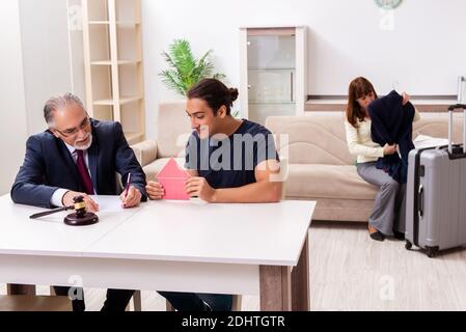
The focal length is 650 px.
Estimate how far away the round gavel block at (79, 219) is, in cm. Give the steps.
Opposite edges: (63, 219), (98, 219)
True size ≈ 13.2 cm
Size in pixels = 98 - 63 = 35 px
Depth = focal length × true size / size in pixels = 650 × 13.2 / 35 = 245.1 cm
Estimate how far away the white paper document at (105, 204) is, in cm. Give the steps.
Opposite edges: (91, 197), (120, 197)
True size ≈ 12.2 cm
Size in pixels = 120 - 91 = 29 px
Depth = focal length × true size / size in pixels = 650 × 12.2 / 29 = 273.4 cm
